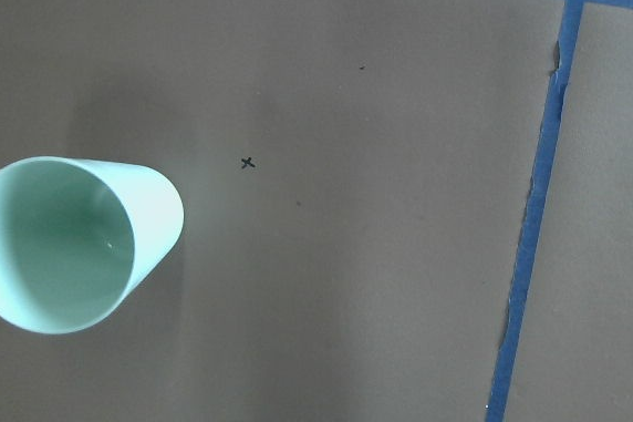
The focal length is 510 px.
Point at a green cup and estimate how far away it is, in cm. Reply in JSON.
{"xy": [85, 227], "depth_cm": 29.0}
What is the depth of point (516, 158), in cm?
28.7
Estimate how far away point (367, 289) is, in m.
0.295
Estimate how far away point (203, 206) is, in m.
0.296
